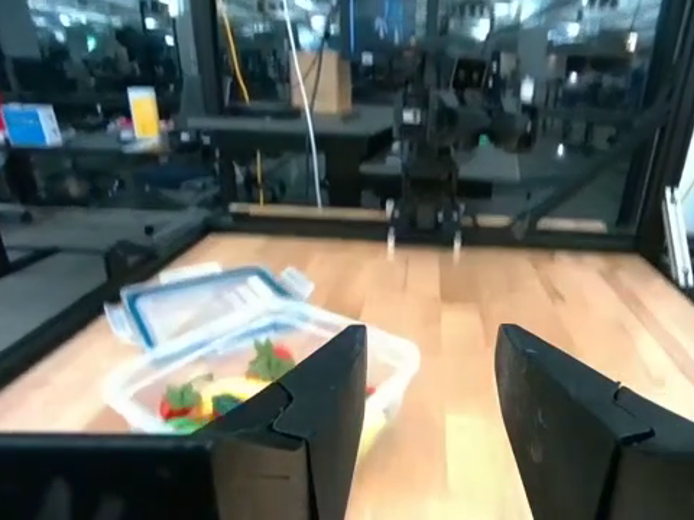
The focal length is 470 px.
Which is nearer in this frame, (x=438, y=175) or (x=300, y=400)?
(x=300, y=400)

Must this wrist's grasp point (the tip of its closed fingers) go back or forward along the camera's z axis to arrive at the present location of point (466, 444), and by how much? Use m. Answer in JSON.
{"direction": "forward", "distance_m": 0.239}

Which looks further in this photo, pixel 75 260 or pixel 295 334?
pixel 75 260

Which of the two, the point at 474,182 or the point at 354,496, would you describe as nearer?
the point at 354,496

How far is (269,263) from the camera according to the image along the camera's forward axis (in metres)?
0.680

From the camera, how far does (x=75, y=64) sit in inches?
136.37

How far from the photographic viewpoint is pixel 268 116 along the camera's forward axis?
1.135 m

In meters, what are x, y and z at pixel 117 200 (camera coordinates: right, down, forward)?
(-1.611, -0.424, 3.473)

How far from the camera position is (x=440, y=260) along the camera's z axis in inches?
27.25

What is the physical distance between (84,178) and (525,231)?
3.533 metres

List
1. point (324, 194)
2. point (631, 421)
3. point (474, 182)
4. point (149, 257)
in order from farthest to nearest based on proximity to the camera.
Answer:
point (324, 194), point (474, 182), point (149, 257), point (631, 421)

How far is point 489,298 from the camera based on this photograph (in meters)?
0.577

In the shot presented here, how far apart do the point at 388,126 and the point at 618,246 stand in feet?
1.920

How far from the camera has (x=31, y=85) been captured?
352.9 cm

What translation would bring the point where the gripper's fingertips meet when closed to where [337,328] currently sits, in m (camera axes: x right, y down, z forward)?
(-0.028, 0.037, 0.287)

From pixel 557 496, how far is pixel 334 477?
0.036 metres

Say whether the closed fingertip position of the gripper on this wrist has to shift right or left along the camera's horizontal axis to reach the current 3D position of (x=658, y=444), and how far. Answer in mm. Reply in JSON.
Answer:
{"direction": "right", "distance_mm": 17}

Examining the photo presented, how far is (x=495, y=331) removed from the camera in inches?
19.72

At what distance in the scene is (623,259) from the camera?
699 millimetres

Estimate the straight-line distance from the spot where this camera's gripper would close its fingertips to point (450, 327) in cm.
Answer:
41.9

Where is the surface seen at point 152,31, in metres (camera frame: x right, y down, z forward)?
(-1.321, -1.569, 3.340)

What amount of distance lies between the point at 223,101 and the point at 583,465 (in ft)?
4.029

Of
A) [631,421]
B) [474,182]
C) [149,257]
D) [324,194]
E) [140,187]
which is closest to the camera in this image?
[631,421]

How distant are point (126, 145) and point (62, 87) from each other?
2011 millimetres

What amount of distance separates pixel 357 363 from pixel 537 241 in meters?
0.717

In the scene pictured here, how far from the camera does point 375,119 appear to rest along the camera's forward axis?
1.185 metres

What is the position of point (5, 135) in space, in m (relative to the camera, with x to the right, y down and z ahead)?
(-1.379, -0.507, 2.029)
